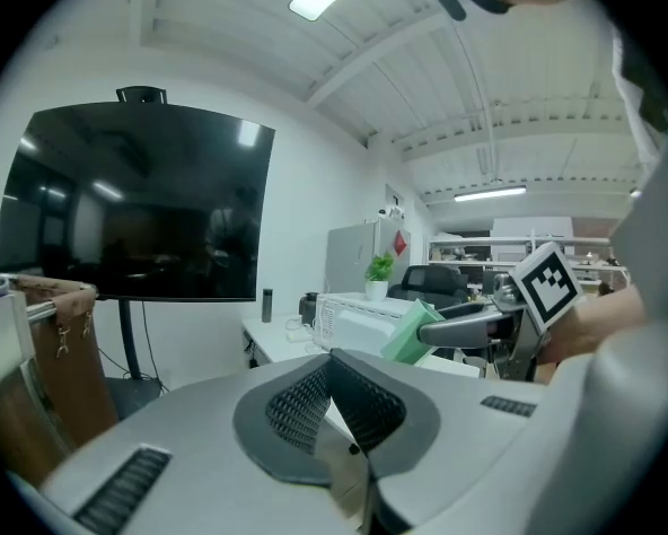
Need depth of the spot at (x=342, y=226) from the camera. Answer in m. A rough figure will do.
1.62m from the camera.
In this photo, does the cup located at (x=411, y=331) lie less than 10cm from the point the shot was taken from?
no
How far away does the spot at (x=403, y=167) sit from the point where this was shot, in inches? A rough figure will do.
The spot at (x=403, y=167) sits about 82in away.
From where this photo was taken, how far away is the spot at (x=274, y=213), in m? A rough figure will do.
1.16m from the camera.
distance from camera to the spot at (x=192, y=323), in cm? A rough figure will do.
I'd estimate 80cm.
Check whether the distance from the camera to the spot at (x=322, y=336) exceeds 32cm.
yes
